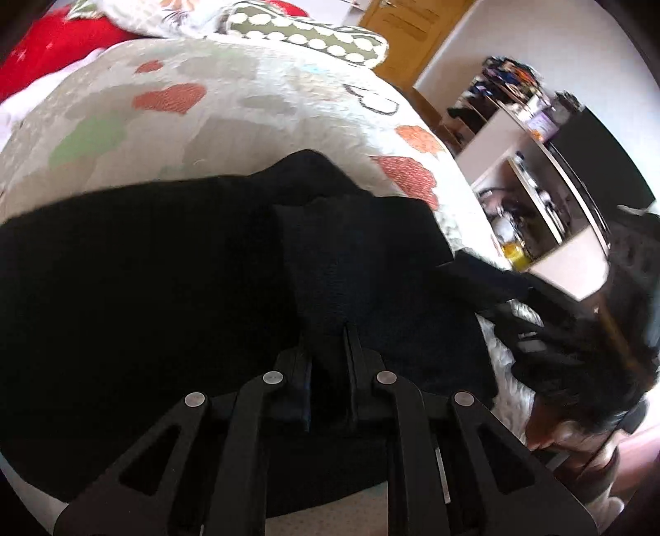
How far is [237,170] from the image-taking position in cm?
18.7

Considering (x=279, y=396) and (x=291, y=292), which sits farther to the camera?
(x=291, y=292)

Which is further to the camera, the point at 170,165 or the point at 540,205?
the point at 540,205

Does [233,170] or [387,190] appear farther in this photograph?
[387,190]

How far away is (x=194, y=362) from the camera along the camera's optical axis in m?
0.100

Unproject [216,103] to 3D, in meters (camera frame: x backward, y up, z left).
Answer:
(-0.225, 0.189, 0.125)

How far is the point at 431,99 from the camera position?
2228 millimetres

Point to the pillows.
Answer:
(305, 36)

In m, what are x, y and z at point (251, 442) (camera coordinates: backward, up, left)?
(-0.049, -0.042, 0.018)

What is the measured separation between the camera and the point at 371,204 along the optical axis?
0.180m

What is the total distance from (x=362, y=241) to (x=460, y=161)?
174.1 centimetres

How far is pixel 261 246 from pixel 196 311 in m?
0.050

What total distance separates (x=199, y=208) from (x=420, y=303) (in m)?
0.155

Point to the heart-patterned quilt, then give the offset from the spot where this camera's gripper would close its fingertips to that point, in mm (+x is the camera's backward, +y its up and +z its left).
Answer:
(256,111), offset (-109, 214, 79)

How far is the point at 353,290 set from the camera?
146mm

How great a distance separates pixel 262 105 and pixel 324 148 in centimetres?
10.1

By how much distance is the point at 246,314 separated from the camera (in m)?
0.121

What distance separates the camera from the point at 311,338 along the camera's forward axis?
0.120 m

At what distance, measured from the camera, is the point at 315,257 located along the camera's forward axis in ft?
0.465
